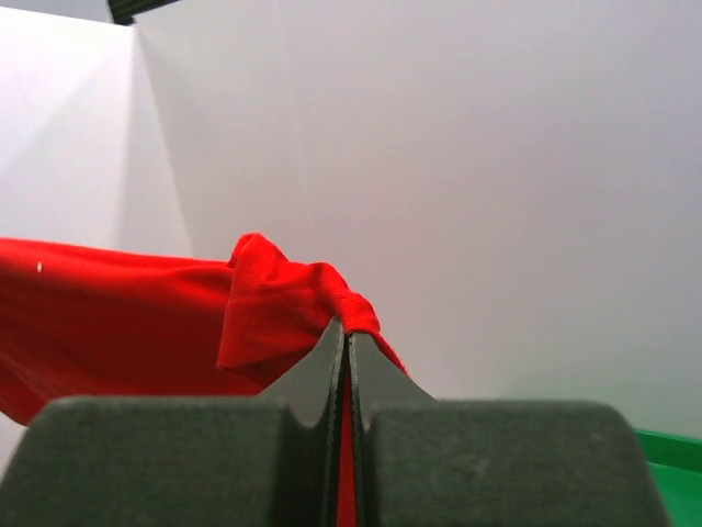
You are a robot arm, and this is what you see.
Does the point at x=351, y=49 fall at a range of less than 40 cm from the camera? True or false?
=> False
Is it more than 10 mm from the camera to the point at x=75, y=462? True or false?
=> True
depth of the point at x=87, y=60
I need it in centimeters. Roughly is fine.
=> Approx. 90 cm
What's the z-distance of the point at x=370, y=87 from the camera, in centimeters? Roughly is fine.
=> Approx. 82 cm
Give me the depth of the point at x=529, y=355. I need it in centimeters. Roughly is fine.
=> Approx. 84 cm
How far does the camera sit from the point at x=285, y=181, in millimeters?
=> Approx. 972 mm
